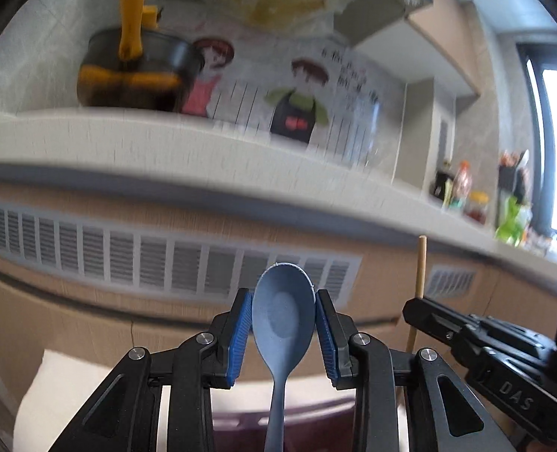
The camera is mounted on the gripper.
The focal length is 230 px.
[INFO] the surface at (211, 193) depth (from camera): 8.8 in.
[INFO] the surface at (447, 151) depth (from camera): 31.9 in.
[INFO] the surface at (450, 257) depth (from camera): 15.2 in.
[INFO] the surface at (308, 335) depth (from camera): 4.5 in.
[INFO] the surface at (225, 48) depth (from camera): 25.2 in.
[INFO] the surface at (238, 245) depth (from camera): 9.5 in.
